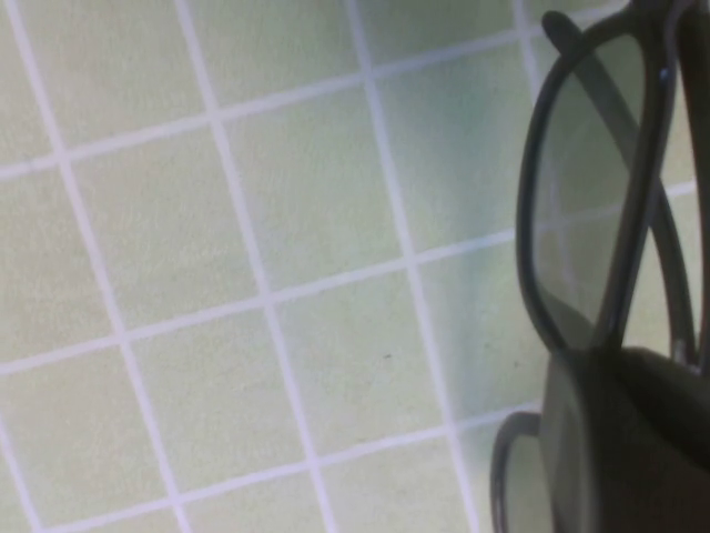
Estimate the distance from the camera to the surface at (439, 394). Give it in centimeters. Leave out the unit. 18.8
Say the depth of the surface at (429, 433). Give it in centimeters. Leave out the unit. 19.0
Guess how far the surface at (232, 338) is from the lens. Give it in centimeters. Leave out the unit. 18.4
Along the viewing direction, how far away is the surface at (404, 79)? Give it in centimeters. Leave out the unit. 17.3
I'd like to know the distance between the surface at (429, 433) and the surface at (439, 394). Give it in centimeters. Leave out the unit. 1.2
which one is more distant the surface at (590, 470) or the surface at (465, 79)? surface at (465, 79)
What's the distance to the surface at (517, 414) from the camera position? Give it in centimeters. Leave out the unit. 19.0
